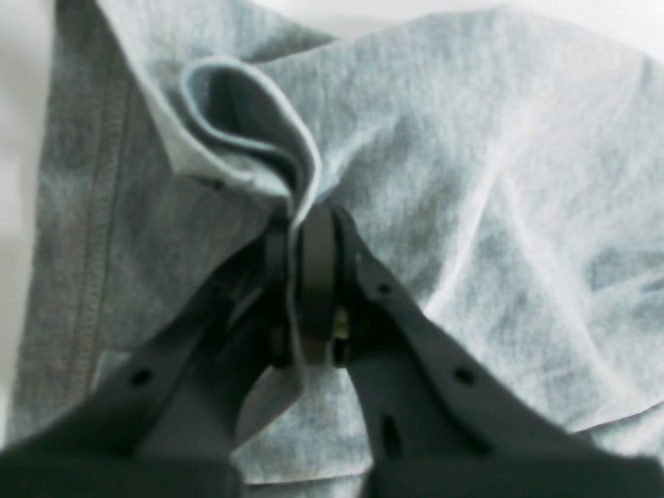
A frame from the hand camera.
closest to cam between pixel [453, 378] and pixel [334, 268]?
Pixel [453, 378]

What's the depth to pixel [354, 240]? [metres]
About 0.098 metres

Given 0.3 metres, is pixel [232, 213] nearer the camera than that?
Yes

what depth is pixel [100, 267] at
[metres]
About 0.099 metres

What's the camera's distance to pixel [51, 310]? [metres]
About 0.100 metres

